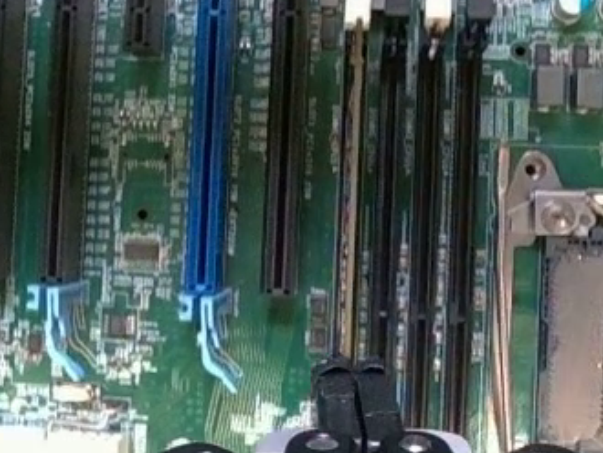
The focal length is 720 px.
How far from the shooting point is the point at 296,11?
189mm

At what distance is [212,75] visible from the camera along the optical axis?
192mm

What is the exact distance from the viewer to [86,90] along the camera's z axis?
0.655 ft

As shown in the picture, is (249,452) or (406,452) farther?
(249,452)

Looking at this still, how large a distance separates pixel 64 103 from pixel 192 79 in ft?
0.117

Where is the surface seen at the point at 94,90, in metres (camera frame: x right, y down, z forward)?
(-0.059, -0.039, 0.202)

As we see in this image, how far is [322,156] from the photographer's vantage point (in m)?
0.197

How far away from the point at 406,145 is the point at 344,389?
7.7 centimetres

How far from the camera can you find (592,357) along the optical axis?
19.2cm

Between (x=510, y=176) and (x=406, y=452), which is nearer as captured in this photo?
(x=406, y=452)

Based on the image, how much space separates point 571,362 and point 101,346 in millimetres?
128

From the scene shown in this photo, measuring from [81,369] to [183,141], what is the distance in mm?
67

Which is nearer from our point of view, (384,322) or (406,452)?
(406,452)

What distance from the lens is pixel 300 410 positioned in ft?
0.655

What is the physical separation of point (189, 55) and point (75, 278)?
70 millimetres

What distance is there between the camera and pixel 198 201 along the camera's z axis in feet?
0.628

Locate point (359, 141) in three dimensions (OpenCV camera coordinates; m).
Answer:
(0.016, -0.023, 0.195)

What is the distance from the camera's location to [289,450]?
112mm

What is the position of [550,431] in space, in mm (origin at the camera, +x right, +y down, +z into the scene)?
(66, 54, 193)

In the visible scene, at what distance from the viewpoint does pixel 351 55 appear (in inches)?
7.42

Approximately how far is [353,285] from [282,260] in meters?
0.021
